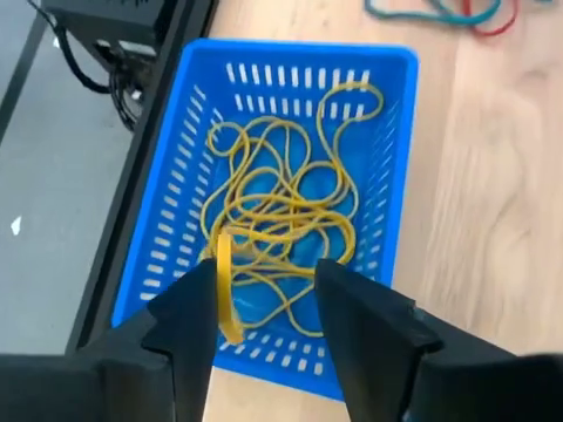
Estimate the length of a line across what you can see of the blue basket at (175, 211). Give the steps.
True span ≈ 15.1 cm
Edges: (232, 371), (316, 44)
Apparent span = √((316 − 232)² + (371 − 44)²) = 338 px
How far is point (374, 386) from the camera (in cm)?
7.3
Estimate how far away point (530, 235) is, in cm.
18.9
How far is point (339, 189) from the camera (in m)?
0.210
